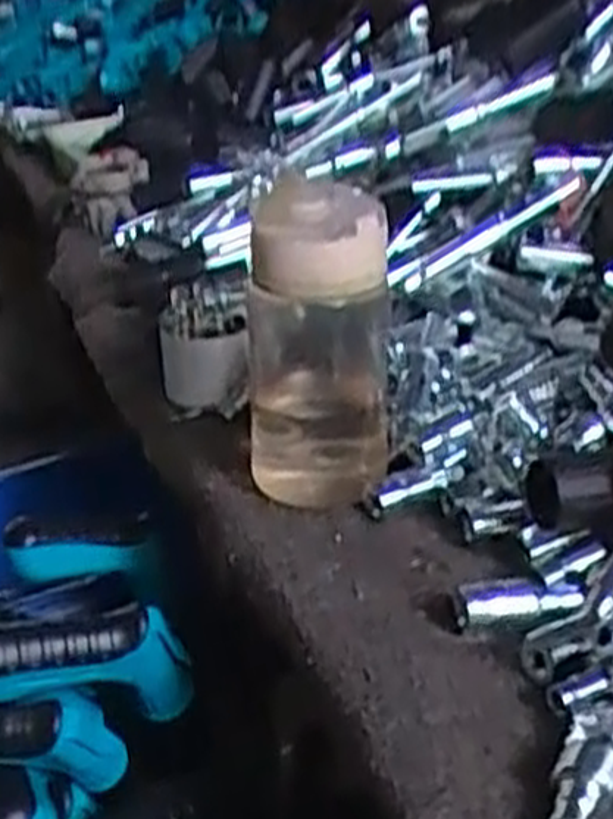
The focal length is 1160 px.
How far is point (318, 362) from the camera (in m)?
0.547
